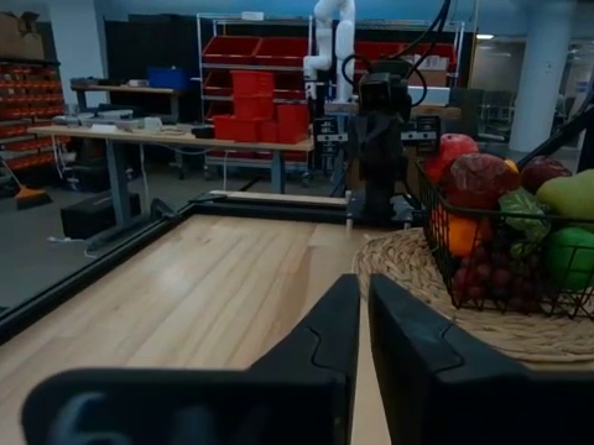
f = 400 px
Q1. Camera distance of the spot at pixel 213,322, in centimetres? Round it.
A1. The depth is 45 centimetres.

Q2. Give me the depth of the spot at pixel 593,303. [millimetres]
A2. Roughly 447 millimetres.

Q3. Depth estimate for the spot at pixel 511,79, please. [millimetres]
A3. Roughly 4793 millimetres.

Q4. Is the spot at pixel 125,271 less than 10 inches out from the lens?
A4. no

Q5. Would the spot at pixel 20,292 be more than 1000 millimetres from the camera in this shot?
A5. yes

